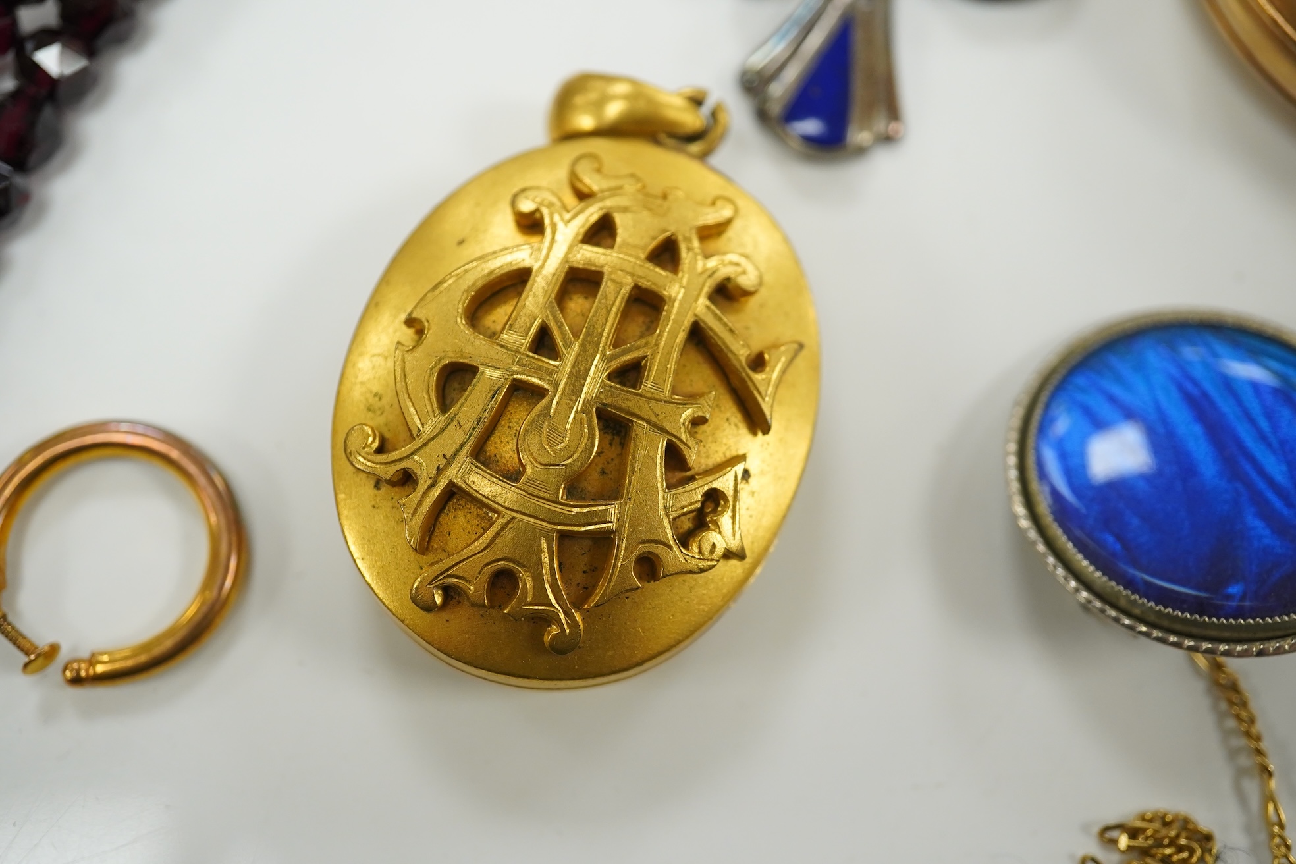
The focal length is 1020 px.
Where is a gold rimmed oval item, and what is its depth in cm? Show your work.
Position in the image: (577, 402)
Opposite edges: (488, 676), (686, 91)
Size in pixels = √((686 - 488)² + (676 - 91)²) = 618 px
Real size ≈ 4.8 cm
Distance from the camera = focal length · real size / size in pixels = 1020 · 4.8 / 618 = 7.9 cm
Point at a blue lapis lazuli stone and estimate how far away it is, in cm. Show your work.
Position in the image: (826, 93)
Opposite edges: (810, 143), (849, 16)
Size in pixels = √((849 - 810)² + (143 - 16)²) = 133 px
Real size ≈ 1.3 cm
Distance from the camera = focal length · real size / size in pixels = 1020 · 1.3 / 133 = 10.0 cm
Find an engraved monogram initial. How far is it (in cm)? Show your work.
Position in the image: (575, 395)
Opposite edges: (483, 605), (669, 189)
Size in pixels = √((669 - 483)² + (605 - 189)²) = 456 px
Real size ≈ 3.5 cm
Distance from the camera = focal length · real size / size in pixels = 1020 · 3.5 / 456 = 7.8 cm
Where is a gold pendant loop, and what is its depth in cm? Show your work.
Position in the image: (637, 113)
Opposite edges: (554, 101), (728, 126)
Size in pixels = √((728 - 554)² + (126 - 101)²) = 176 px
Real size ≈ 1.5 cm
Distance from the camera = focal length · real size / size in pixels = 1020 · 1.5 / 176 = 8.7 cm
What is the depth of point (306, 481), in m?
0.089
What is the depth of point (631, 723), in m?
0.086
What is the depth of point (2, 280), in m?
0.093
